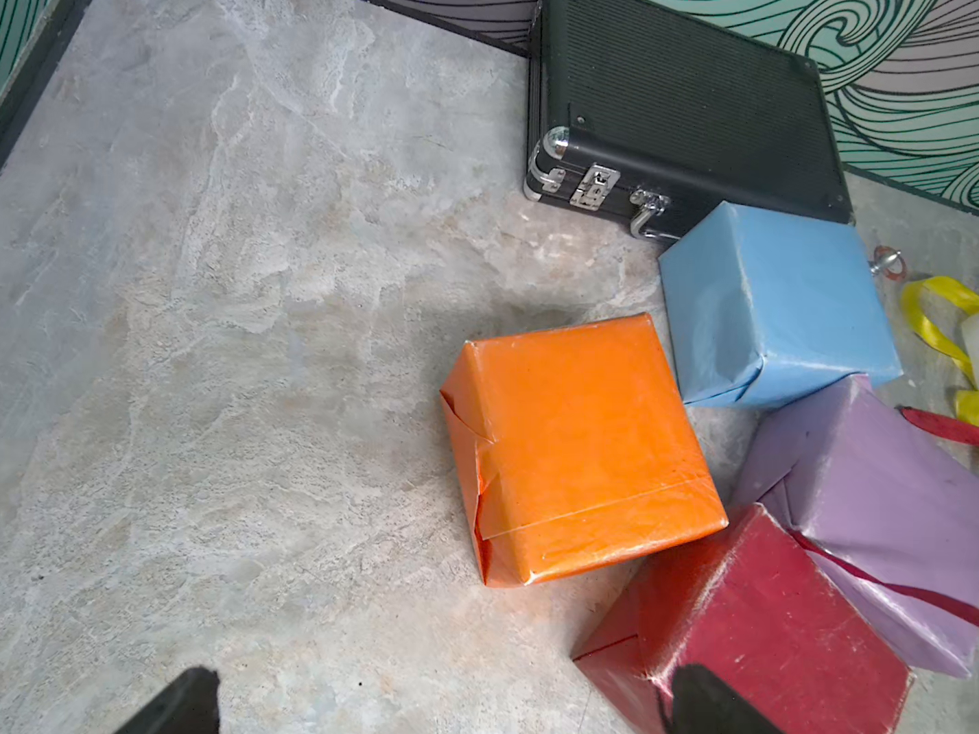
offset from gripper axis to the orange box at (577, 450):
right 8 centimetres, then down 4 centimetres
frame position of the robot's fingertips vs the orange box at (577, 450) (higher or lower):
lower
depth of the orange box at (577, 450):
26 centimetres
